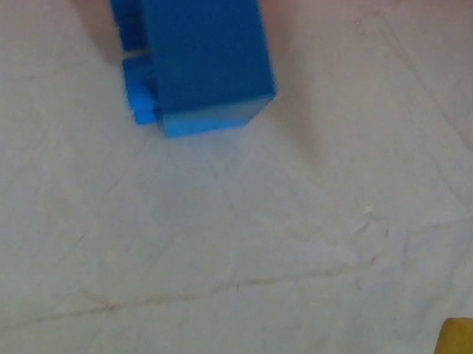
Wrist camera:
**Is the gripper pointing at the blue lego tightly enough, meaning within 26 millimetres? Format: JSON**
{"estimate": false}

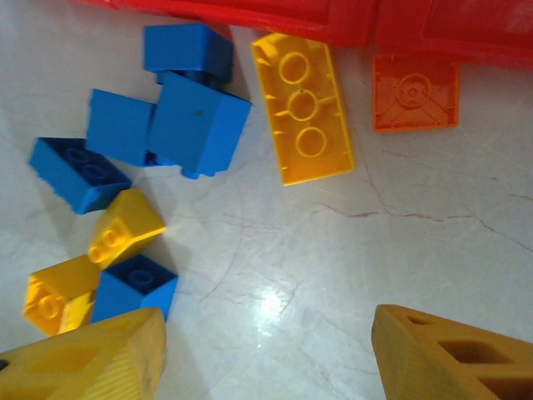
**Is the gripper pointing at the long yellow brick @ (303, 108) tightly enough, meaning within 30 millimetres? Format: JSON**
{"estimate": false}

